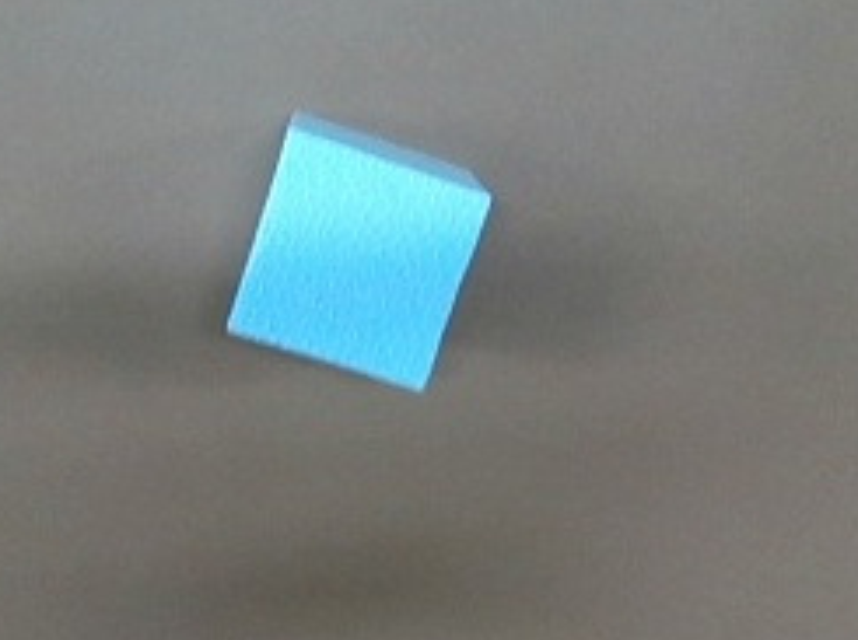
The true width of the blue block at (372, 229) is 6 centimetres.
